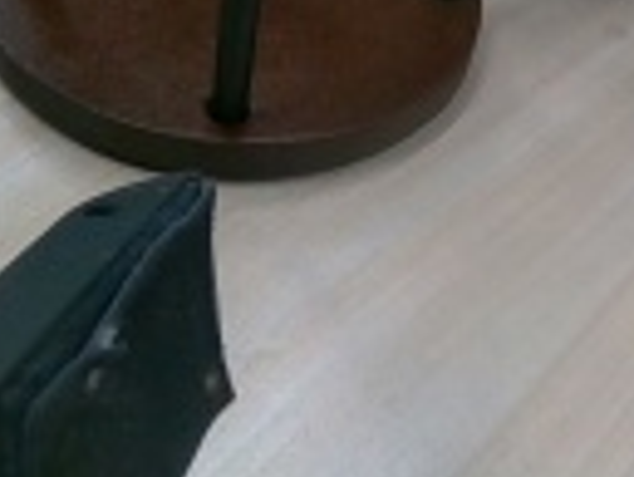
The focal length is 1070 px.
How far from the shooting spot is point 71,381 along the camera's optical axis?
73mm

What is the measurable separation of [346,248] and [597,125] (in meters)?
0.069

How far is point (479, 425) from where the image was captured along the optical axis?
0.183 m

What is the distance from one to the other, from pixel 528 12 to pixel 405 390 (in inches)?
4.46

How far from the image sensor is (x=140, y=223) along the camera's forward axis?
9.0cm

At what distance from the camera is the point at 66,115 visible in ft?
0.687

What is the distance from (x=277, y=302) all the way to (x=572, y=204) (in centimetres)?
6.6

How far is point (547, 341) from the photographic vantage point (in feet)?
0.641

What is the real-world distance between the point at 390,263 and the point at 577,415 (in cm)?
4.5

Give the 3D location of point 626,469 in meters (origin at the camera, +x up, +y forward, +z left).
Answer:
(-0.040, 0.180, -0.053)

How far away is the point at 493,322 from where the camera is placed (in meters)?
0.197

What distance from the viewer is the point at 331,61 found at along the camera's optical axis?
0.220m

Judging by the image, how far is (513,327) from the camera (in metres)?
0.197

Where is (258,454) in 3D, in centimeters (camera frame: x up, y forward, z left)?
(-3.4, 17.7, 0.8)

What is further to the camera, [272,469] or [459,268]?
[459,268]

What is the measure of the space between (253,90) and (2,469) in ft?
0.492

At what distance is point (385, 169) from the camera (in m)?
0.218

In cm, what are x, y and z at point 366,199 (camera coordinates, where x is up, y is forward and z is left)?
(0.8, 21.2, -1.0)
